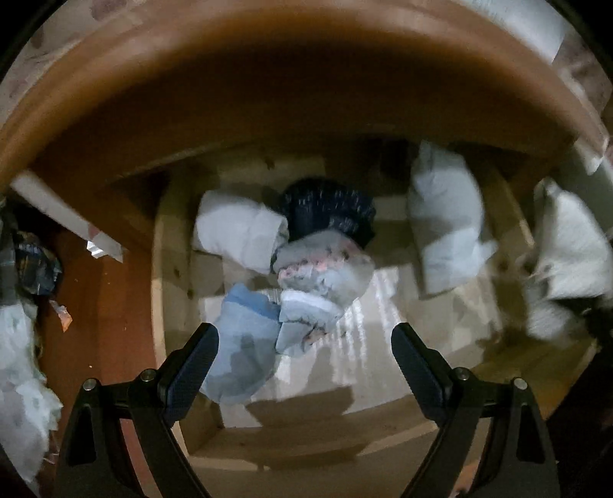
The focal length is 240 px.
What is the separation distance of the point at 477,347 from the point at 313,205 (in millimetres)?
237

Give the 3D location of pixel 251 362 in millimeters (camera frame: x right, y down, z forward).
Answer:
(-41, 76, 163)

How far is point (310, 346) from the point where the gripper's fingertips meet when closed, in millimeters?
85

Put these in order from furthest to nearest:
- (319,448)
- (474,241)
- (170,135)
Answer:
(474,241) > (319,448) > (170,135)

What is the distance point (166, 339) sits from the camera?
5.59 inches

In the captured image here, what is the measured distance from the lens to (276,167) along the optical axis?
10.39 inches

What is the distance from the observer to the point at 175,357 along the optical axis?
0.076m

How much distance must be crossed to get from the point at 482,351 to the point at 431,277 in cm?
11.8

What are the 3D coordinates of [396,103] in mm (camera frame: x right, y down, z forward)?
(44, -77, 91)

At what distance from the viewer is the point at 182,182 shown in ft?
0.692

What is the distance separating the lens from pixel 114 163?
86 mm

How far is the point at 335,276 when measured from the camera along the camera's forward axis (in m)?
0.185

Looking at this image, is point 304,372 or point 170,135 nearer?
point 170,135

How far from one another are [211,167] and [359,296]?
8.44 inches

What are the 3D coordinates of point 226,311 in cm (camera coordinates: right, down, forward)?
(-6.2, 3.9, 17.5)

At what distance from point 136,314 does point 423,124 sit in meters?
0.327

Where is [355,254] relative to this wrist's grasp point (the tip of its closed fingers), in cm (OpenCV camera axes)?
(4.0, -4.0, 5.6)

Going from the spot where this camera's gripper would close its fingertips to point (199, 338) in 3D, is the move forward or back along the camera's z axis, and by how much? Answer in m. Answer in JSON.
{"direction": "back", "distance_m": 0.040}

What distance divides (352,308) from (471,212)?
14.5cm

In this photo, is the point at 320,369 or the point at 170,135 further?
the point at 320,369

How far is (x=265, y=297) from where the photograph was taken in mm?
189

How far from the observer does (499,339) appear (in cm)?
20.2

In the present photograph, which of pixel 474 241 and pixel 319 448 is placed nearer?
pixel 319 448

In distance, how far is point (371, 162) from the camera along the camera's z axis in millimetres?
273

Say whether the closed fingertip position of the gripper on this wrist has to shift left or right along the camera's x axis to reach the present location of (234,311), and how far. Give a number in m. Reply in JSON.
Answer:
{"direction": "left", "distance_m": 0.054}

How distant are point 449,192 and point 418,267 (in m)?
0.092

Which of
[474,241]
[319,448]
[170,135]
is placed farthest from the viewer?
[474,241]
